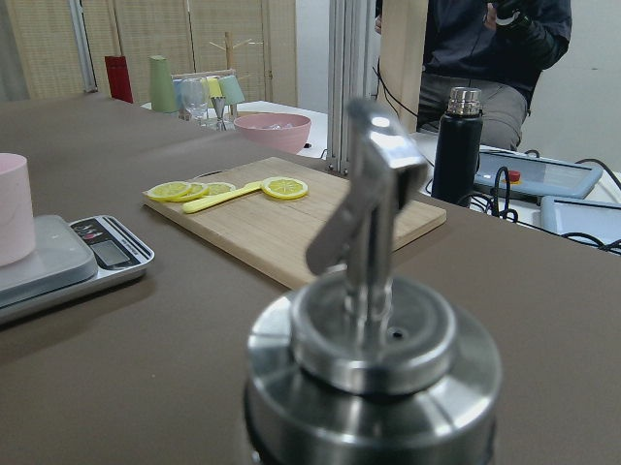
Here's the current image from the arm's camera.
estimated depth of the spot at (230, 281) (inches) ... 17.2
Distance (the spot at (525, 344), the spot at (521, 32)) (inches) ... 51.1
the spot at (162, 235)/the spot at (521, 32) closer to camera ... spot at (162, 235)
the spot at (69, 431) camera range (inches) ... 11.0
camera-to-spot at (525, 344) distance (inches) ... 13.8
